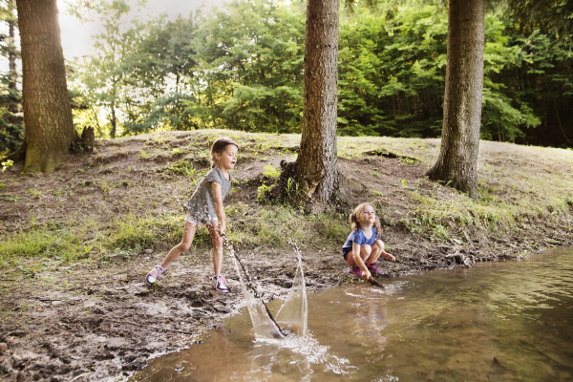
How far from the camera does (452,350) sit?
101 inches

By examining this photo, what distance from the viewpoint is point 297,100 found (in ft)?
69.4

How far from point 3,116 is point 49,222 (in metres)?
7.42

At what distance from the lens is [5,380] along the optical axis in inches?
88.7

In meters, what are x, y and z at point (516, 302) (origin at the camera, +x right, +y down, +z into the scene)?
(2.55, 1.24, 3.57)

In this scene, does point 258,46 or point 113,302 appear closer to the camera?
point 113,302

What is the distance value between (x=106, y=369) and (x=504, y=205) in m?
8.57

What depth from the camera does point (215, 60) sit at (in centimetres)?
2258

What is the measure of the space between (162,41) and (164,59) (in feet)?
7.84

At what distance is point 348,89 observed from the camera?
72.7ft

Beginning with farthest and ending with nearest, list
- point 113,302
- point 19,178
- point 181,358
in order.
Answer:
point 19,178 > point 113,302 > point 181,358

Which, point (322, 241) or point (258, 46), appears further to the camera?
point (258, 46)

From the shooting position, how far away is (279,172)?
788 cm

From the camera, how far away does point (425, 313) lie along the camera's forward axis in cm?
335

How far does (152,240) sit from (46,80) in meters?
6.40

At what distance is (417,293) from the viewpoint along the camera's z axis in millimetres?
4023

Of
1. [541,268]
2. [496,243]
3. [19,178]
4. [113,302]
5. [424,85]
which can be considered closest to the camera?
[113,302]

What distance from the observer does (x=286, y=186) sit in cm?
704

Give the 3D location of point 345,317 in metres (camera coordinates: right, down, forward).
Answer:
(0.62, 1.33, 3.36)

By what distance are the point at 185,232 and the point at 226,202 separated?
3.23m

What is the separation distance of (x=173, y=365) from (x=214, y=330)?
646mm

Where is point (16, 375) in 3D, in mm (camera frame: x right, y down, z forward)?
(-1952, 1337, 2324)

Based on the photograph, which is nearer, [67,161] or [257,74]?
[67,161]
